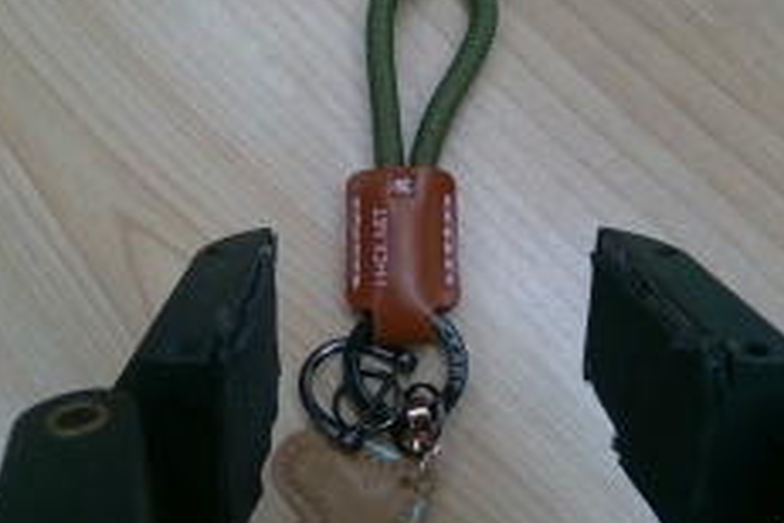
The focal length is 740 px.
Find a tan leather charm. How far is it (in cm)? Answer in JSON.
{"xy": [402, 198], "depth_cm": 16.6}
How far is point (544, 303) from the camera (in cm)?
17.1
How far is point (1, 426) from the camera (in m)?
0.169
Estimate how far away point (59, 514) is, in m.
0.057
